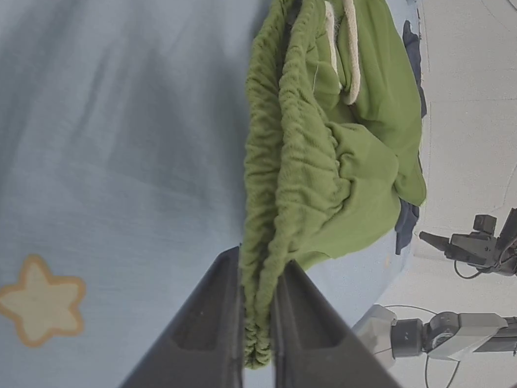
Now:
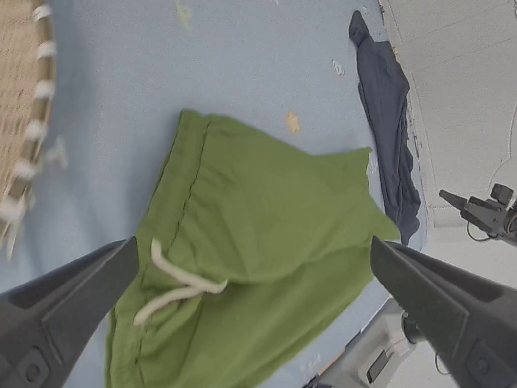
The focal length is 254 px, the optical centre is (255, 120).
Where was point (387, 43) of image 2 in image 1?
[417, 65]
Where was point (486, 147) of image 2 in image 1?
[482, 188]
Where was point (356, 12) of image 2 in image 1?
[407, 22]
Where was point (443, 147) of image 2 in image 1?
[441, 178]
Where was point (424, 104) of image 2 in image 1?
[434, 132]
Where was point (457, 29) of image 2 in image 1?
[483, 75]
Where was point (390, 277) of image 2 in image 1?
on the gripper
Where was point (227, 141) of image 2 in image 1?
out of view
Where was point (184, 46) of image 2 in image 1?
out of view
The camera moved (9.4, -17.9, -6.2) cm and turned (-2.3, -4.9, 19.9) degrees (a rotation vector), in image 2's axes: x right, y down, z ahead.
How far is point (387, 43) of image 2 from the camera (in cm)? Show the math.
Same point in image 1: (417, 65)
Lens distortion: too large to triangulate
Depth: about 91.6 cm
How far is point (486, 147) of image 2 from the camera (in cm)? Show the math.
Same point in image 1: (482, 188)
Lens distortion: too large to triangulate
Depth: about 69.7 cm
